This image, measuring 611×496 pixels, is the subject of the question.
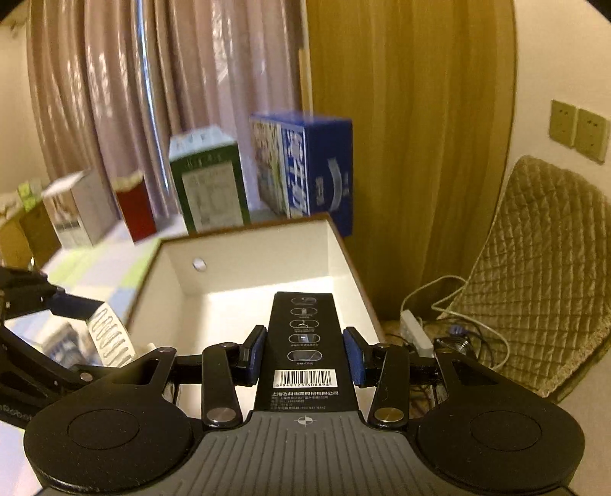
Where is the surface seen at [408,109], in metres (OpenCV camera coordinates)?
(0.224, -0.336, 0.525)

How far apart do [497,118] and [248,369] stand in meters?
0.757

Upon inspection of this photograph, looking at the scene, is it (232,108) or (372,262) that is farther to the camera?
(232,108)

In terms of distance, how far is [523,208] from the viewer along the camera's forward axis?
472 mm

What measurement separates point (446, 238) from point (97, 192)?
974 mm

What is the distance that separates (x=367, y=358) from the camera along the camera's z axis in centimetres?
9.5

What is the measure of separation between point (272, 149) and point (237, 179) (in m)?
0.100

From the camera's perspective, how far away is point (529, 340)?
433mm

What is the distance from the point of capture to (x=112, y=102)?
1.123 m

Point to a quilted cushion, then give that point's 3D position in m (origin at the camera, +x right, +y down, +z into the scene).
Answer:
(542, 267), at (0.469, 0.006, 0.419)

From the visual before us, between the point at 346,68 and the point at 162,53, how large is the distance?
115.0 cm

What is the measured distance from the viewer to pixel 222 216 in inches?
20.62

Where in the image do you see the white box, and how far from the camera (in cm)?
(244, 274), 43.2 cm

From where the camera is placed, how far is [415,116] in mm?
533

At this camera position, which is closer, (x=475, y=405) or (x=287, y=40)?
(x=475, y=405)

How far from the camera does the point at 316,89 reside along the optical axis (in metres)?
0.509

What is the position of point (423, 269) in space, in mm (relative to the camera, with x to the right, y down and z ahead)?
(344, 14, 782)

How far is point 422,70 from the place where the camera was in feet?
1.536

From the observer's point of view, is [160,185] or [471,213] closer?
[471,213]
